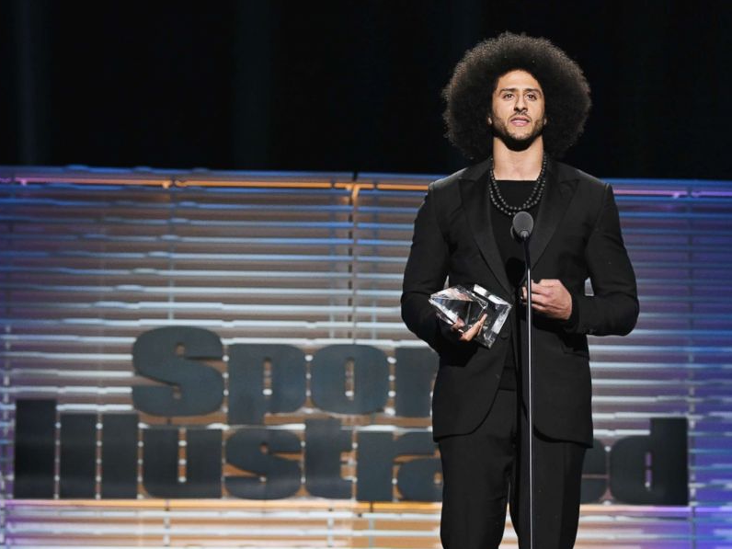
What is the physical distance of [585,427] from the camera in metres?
5.59

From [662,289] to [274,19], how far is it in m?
2.09

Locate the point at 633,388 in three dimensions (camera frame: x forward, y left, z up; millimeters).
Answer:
(10492, -1144, -488)

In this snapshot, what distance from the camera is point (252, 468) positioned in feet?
33.1

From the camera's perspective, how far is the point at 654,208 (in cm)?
1066

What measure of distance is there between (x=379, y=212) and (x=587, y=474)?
1.43 metres

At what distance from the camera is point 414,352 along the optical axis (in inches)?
404

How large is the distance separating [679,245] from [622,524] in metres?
1.28

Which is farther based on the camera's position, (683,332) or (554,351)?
(683,332)

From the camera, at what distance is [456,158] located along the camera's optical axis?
10.3 m

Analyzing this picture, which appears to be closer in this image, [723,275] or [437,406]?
[437,406]

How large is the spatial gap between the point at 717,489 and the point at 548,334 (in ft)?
16.4

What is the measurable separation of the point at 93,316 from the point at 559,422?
5.12 m

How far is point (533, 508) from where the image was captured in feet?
17.8

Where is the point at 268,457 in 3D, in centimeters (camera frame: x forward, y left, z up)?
(1012, 40, -76)

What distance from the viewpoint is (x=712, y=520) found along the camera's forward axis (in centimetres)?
1032

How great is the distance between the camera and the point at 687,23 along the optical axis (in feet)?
33.7

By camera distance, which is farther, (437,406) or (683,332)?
(683,332)

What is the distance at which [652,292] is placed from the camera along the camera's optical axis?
10.6m

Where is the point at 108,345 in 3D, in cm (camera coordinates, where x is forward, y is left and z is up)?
(1031, 108, -30)

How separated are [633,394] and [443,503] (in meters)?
4.98
